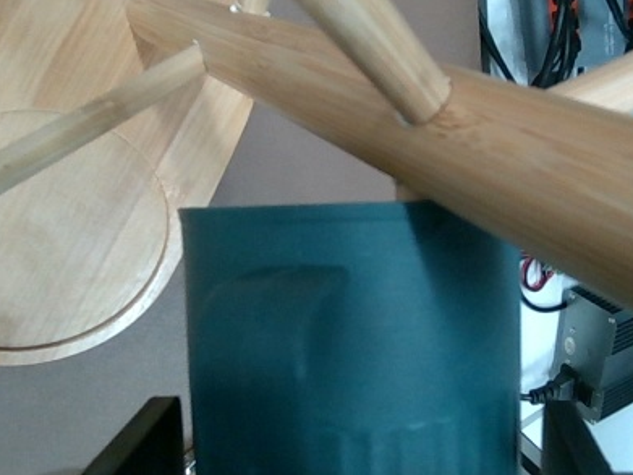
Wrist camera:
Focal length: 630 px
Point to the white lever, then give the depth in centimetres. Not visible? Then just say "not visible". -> not visible
How far away from the viewer does the cup at (348, 355) sit? Not visible? Then just say "not visible". -> Approximately 11.2 centimetres.
What depth does the camera see point (331, 57) at? -> Approximately 13.6 centimetres.
